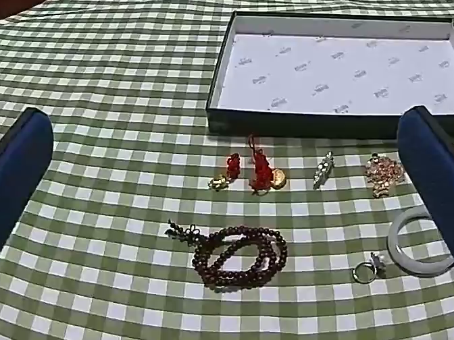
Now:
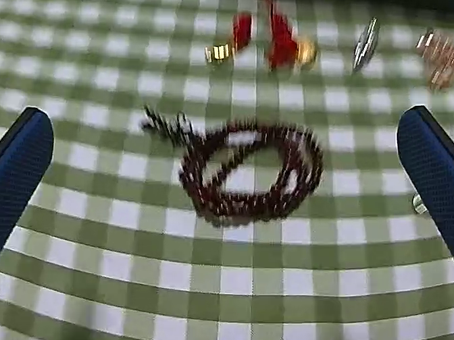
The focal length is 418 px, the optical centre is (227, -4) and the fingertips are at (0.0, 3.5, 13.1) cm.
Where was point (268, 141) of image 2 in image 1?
[250, 239]
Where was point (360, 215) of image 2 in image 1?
[313, 284]
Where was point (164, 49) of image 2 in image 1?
[179, 179]
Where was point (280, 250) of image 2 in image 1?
[258, 306]
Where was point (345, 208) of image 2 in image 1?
[303, 280]
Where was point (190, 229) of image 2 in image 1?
[200, 294]
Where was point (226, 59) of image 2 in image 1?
[223, 186]
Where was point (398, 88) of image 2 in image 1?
[347, 199]
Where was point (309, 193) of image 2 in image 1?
[277, 271]
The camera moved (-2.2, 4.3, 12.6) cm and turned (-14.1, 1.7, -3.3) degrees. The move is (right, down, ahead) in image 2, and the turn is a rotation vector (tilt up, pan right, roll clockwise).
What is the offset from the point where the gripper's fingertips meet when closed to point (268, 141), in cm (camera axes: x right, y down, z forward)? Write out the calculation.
In image 1: (250, 239)
Lens distortion: large, but it has little effect on this depth
Corrected for the turn = (250, 239) rotated by (14.1, -1.7, 3.3) degrees = (226, 117)
Shift in x = 226 − 268 = -42 px
Pixels from centre = 226 − 227 = -1 px
Depth = (focal length × move right − pixels from centre × move ahead) / shift = (418 × (-2.2) − (-1) × 12.6) / (-42) = (-919.6 − (-12.6)) / (-42) = -907 / (-42) = 21.6 cm
Right of the camera ≈ 2.2 cm
Down from the camera ≈ 7.9 cm
From the fingertips = (right, down, depth) − fingertips = (2.2, 7.9, 21.6) − (0.0, 3.5, 13.1) = (2.2, 4.4, 8.5) cm
Between the fingers? no
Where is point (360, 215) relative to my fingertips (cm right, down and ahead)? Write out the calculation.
In image 1: (313, 284)
Lens distortion: large, but it has little effect on this depth
Corrected for the turn = (313, 284) rotated by (14.1, -1.7, 3.3) degrees = (279, 154)
Shift in x = 279 − 360 = -81 px
Pixels from centre = 279 − 227 = 52 px
Depth = (focal length × move right − pixels from centre × move ahead) / shift = (418 × (-2.2) − 52 × 12.6) / (-81) = (-919.6 − 655.2) / (-81) = -1574.8 / (-81) = 19.4 cm
Right of the camera ≈ 7.2 cm
Down from the camera ≈ 11.8 cm
From the fingertips = (right, down, depth) − fingertips = (7.2, 11.8, 19.4) − (0.0, 3.5, 13.1) = (7.2, 8.3, 6.3) cm
Between the fingers? no
